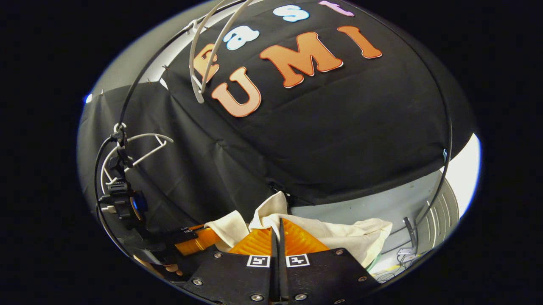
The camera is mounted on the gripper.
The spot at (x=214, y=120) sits 39.1 inches from the camera.
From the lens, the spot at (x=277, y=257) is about 3.0 inches away.
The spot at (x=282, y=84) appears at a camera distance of 26.5 inches.
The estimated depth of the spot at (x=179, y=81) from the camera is 31.7 inches.
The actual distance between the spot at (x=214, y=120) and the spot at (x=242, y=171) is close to 20.8 inches.
